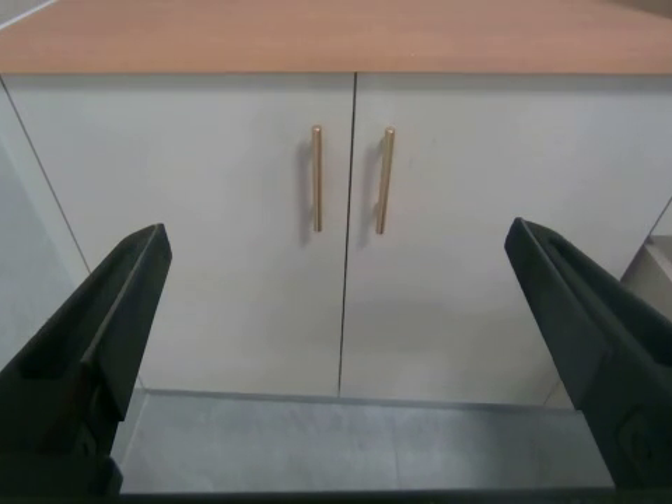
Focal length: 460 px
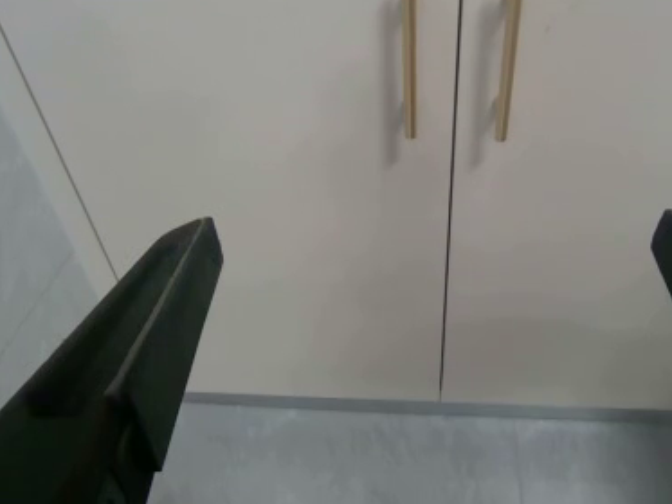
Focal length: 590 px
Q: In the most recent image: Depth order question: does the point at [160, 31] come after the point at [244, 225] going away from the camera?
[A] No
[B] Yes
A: A
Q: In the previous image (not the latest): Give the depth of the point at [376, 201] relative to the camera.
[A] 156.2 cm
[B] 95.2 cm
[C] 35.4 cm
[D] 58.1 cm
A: D
